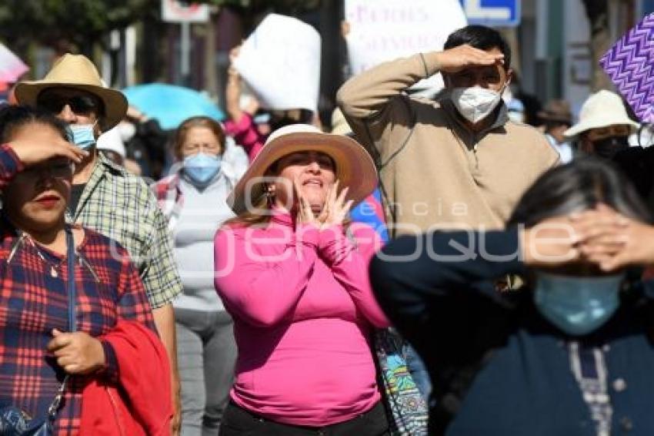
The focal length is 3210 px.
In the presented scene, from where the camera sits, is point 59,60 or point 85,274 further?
point 59,60

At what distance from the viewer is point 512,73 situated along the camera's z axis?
13.3 meters

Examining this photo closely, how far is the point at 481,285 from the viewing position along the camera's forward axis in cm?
752

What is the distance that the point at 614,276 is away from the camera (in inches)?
287

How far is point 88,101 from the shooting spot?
44.1ft

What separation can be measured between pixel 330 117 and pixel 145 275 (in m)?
16.3

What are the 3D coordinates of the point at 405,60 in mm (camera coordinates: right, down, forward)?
(298, -595, 12156)

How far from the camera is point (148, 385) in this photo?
9.80 meters

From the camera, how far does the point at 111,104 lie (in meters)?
13.8

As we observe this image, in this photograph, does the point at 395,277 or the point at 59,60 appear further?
the point at 59,60

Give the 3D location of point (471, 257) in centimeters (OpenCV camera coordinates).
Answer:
(33, 9, 741)

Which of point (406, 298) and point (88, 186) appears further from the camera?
point (88, 186)

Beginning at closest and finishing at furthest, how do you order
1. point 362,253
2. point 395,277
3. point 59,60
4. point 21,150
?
point 395,277
point 21,150
point 362,253
point 59,60

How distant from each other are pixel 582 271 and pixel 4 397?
2.59m

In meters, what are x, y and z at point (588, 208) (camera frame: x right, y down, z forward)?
(0.59, -0.02, 7.28)

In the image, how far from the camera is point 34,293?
939 centimetres

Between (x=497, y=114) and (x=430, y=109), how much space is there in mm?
299

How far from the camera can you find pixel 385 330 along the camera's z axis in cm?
1146

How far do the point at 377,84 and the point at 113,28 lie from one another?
2545 inches

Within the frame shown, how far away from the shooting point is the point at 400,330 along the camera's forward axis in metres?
7.78

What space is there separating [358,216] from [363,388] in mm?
3635

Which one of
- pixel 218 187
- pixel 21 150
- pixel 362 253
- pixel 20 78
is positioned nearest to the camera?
pixel 21 150

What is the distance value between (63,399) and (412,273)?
89.5 inches
